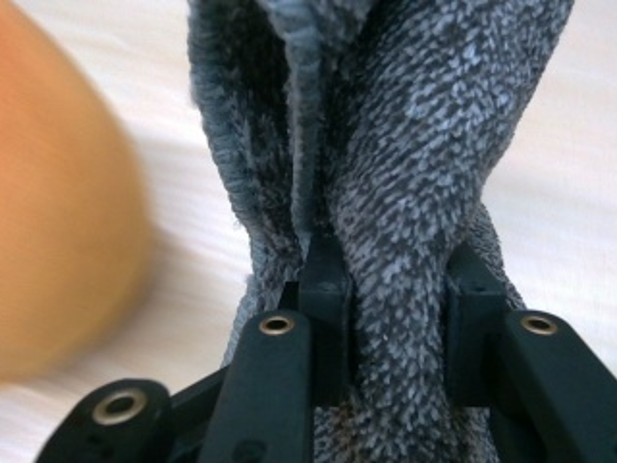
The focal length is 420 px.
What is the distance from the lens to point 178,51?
31.4 centimetres

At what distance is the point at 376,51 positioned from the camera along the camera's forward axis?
0.073 m

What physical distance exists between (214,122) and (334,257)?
0.115 feet

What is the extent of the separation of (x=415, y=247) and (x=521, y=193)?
0.188 m

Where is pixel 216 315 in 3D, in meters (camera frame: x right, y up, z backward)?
(-0.043, -0.040, -0.204)

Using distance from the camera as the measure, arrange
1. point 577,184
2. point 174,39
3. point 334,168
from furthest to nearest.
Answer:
1. point 174,39
2. point 577,184
3. point 334,168

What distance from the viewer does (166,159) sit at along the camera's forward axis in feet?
0.851

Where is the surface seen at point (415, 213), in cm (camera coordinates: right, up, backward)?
(1.8, 0.3, -7.1)

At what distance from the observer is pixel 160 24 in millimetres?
333

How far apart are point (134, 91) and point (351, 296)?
10.75 inches

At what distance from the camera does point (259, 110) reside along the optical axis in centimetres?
8.5

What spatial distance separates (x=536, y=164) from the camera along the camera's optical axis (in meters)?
0.237

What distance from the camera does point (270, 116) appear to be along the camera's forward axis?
0.282 feet

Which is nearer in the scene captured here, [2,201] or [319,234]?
[319,234]

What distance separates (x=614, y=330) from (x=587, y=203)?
7.4cm

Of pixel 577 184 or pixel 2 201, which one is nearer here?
pixel 2 201

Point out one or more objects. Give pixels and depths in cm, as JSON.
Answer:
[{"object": "orange plush pouch", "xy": [27, 211], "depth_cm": 15.1}, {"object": "grey fuzzy cloth", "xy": [392, 124], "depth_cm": 7.2}]

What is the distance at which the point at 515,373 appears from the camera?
59 mm
